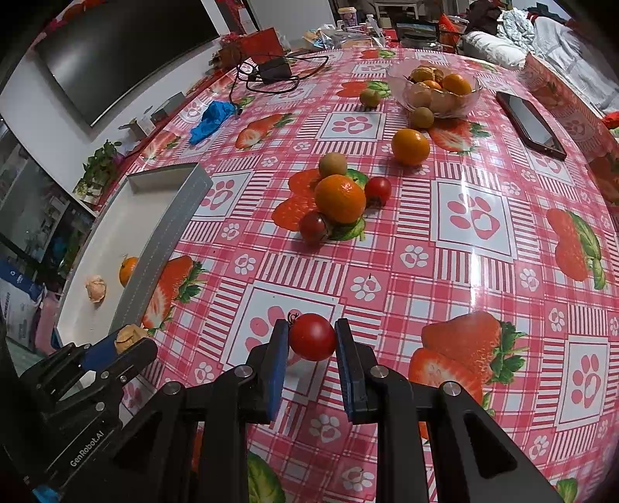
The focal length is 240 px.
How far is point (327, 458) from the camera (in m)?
0.108
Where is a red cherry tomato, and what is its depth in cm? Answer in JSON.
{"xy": [312, 334], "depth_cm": 10.8}
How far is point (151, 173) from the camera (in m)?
0.274
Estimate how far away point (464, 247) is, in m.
0.147
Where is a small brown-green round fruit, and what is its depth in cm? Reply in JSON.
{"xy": [332, 163], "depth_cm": 18.8}
